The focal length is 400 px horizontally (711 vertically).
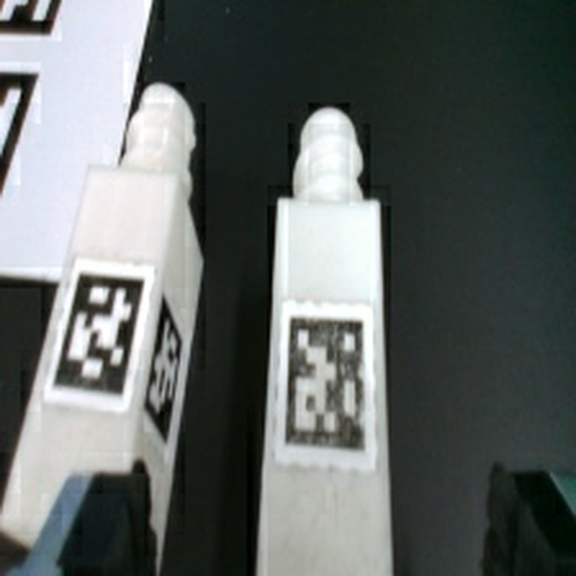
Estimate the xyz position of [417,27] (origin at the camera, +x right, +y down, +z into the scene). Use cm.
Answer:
(5.5, -6.3, 17.9)

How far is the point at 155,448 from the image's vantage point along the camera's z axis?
116 mm

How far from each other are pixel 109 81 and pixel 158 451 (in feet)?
0.349

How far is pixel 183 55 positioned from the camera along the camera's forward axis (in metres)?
0.182

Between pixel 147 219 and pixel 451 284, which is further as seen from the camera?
pixel 451 284

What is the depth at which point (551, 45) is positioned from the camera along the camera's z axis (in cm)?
17.2

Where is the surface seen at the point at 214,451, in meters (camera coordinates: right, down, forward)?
(-0.025, 0.030, 0.130)

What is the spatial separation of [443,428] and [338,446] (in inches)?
1.91

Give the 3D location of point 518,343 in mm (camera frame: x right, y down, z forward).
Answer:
(75, 11, 135)

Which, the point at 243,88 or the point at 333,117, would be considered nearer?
the point at 333,117

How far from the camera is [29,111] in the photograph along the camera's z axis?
0.575ft

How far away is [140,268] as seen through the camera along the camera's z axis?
0.116 m

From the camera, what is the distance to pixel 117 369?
0.351 feet

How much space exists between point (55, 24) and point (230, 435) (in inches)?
5.70

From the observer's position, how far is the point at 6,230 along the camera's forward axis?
6.24 inches

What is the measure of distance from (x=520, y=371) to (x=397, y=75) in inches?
3.22

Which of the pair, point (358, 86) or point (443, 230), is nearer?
point (443, 230)

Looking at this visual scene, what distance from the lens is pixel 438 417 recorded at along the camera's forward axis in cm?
12.9

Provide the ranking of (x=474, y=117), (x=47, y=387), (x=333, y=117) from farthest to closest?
(x=474, y=117) → (x=333, y=117) → (x=47, y=387)

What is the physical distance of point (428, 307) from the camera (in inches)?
5.53

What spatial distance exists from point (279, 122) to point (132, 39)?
0.074 metres

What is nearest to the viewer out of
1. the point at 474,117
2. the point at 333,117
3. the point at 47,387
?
the point at 47,387

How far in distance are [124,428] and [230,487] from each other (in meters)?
0.037
